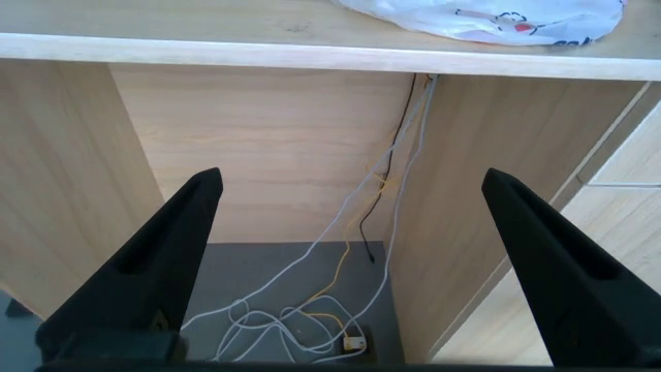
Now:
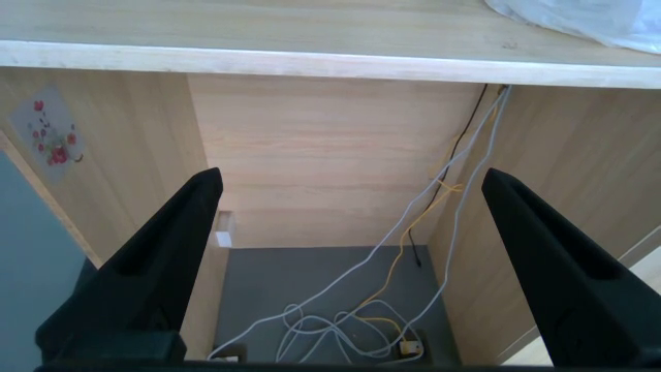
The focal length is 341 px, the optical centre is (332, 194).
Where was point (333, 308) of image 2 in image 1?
[277, 303]
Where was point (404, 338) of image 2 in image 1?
[346, 333]
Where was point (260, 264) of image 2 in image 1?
[213, 258]
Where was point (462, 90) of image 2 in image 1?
[393, 82]
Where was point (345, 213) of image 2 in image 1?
[292, 208]
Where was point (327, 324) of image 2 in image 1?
[272, 320]
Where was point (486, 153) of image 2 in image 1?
[418, 147]
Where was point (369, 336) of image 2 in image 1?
[313, 331]
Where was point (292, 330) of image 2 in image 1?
[236, 325]
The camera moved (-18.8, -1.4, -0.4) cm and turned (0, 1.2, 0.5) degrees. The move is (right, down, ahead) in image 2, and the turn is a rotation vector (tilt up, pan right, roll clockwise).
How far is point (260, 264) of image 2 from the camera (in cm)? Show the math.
In image 1: (213, 258)
Lens distortion: small
Without the rotation = (213, 258) rotated by (0, -1.2, -0.5) degrees = (205, 260)
Disparity in x = 205 - 260 = -55 px
Pixels from centre = 205 - 332 = -127 px
Depth = (focal length * move right - pixels from centre * move ahead) / disparity = (341 * (-18.8) - (-127) * (-0.4)) / (-55) = (-6410.8 - 50.8) / (-55) = -6461.6 / (-55) = 117.5 cm
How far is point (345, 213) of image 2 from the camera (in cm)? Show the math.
In image 1: (292, 208)
Lens distortion: small
Without the rotation = (292, 208) rotated by (0, -1.2, -0.5) degrees = (285, 208)
Disparity in x = 285 - 345 = -60 px
Pixels from centre = 285 - 332 = -47 px
Depth = (focal length * move right - pixels from centre * move ahead) / disparity = (341 * (-18.8) - (-47) * (-0.4)) / (-60) = (-6410.8 - 18.8) / (-60) = -6429.6 / (-60) = 107.2 cm
